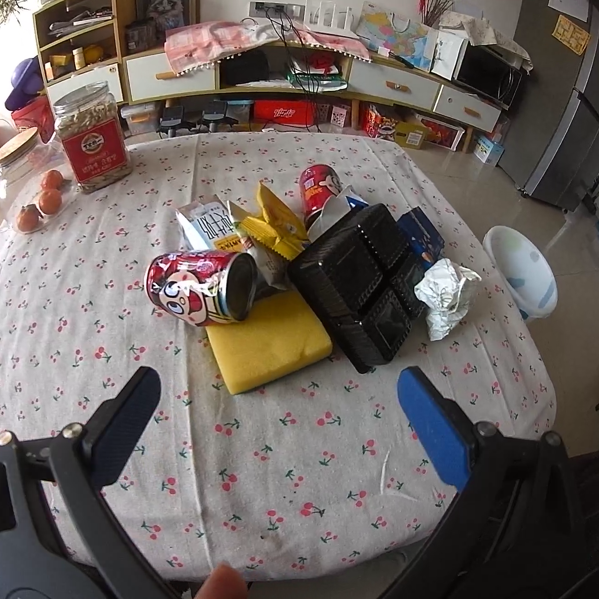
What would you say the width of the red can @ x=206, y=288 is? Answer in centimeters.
5.6cm
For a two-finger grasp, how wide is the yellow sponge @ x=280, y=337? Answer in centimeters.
8.3cm
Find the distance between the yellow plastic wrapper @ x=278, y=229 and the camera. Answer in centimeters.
23.2cm
